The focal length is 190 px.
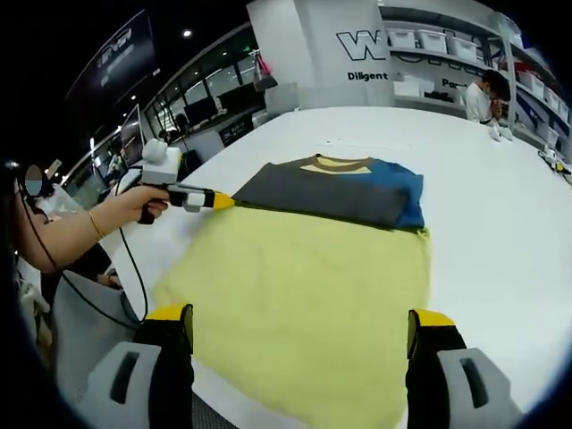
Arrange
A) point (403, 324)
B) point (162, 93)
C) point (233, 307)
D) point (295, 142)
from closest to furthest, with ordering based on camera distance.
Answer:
point (403, 324) < point (233, 307) < point (295, 142) < point (162, 93)

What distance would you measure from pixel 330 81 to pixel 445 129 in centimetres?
219.0

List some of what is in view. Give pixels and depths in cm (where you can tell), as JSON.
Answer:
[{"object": "garment", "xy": [335, 189], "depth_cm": 30.8}, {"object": "person", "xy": [479, 96]}, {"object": "yellow template", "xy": [313, 295], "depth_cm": 19.1}]

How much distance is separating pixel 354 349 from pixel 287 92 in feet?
8.167

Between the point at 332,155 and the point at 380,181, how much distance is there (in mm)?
162

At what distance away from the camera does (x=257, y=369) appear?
14.0cm

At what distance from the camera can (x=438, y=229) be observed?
20.5 cm

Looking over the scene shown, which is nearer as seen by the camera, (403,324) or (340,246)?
(403,324)

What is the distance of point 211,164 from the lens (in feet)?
2.043

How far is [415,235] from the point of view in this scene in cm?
21.0

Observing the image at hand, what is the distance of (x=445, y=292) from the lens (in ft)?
0.477

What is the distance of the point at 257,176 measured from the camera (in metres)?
0.408

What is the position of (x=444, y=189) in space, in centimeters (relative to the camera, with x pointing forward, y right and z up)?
(25.4, 26.1, 6.0)

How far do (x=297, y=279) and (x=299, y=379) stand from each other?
11.3cm

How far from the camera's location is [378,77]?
1.696m

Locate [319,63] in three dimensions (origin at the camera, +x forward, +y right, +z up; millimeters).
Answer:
(1824, 306, 2151)

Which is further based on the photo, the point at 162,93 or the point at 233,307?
the point at 162,93

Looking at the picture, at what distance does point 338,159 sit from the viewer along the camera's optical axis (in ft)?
1.287
